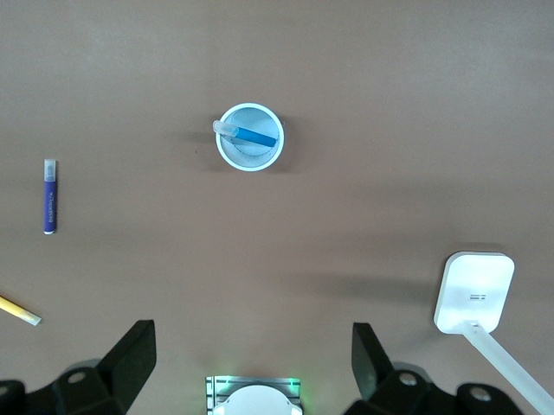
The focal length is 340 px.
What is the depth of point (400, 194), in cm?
56.9
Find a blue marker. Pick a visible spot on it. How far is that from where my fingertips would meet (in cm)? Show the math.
Where the fingertips would meet: pixel (257, 330), depth ≈ 16.4 cm
Blue marker: pixel (50, 196), depth ≈ 55.8 cm
Forward = object depth - fingertip depth = 55.8 - 16.4 = 39.4 cm
Right of the fingertips ≈ -37.3 cm
Down from the fingertips ≈ -8.0 cm
Distance = √(forward² + right² + down²) = √(39.4² + (-37.3)² + (-8.0)²) = 54.8 cm
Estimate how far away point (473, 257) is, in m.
0.585
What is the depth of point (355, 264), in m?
0.608
